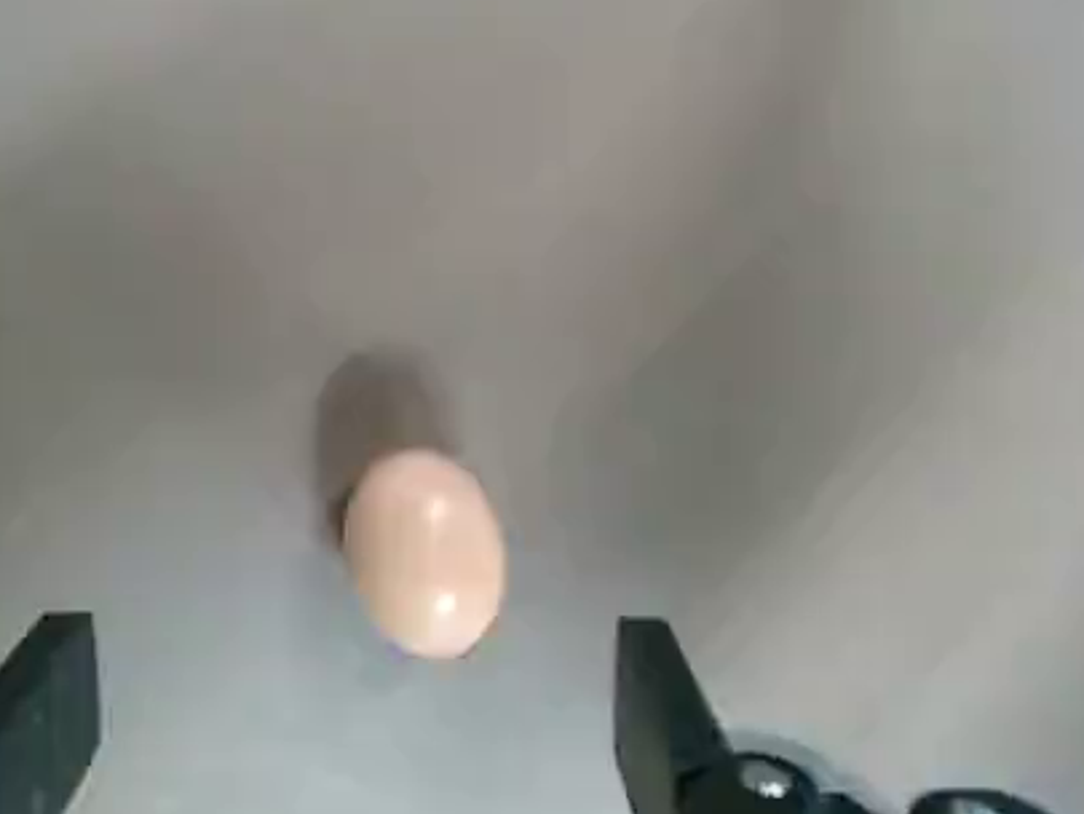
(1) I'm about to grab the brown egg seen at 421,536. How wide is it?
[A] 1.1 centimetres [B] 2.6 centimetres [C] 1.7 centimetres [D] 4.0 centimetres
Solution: D
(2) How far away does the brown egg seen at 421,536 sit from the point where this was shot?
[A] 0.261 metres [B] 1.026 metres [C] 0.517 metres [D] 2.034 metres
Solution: A
